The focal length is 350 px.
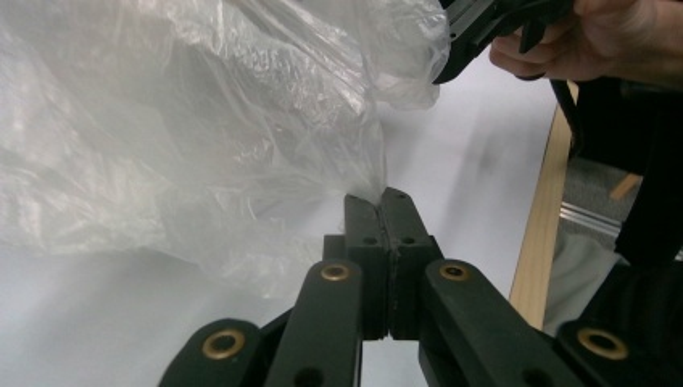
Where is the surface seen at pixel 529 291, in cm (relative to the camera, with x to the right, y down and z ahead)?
(12.0, 6.2, 22.3)

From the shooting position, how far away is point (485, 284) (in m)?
0.07

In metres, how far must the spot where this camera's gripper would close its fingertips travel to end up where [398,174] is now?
0.18

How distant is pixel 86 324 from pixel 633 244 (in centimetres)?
48.3

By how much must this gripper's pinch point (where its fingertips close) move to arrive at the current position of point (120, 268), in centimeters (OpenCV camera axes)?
(-14.0, 3.6, 9.1)

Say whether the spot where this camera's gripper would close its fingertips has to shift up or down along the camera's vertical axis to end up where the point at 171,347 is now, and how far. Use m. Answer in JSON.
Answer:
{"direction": "down", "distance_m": 0.070}

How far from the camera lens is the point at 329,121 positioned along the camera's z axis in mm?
104

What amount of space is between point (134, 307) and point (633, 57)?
1.164ft

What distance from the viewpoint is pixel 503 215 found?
0.27m

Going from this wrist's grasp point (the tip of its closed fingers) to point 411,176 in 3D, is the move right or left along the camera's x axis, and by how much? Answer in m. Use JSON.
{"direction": "right", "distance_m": 0.048}

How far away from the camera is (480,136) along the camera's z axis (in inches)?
13.58

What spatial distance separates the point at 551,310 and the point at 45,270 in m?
0.38

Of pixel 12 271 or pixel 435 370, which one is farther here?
pixel 12 271

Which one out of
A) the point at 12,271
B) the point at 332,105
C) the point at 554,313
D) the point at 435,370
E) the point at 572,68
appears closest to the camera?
the point at 435,370

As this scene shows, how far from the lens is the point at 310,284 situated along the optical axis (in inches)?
2.70

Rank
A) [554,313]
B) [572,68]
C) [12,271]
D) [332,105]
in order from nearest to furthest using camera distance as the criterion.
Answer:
[332,105], [12,271], [572,68], [554,313]

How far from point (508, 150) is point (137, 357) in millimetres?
327

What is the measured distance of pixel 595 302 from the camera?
306 millimetres

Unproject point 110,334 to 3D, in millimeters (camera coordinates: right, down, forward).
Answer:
(-118, 72, 177)

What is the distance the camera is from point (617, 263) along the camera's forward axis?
1.136 ft

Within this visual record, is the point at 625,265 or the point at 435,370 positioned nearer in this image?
the point at 435,370

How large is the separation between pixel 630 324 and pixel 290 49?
330mm

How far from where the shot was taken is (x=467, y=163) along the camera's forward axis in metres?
0.31

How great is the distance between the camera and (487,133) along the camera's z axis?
0.35 m

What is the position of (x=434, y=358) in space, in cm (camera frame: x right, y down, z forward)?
(1.9, 3.4, 7.2)

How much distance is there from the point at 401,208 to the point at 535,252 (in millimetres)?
196

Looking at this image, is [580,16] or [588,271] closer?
[580,16]
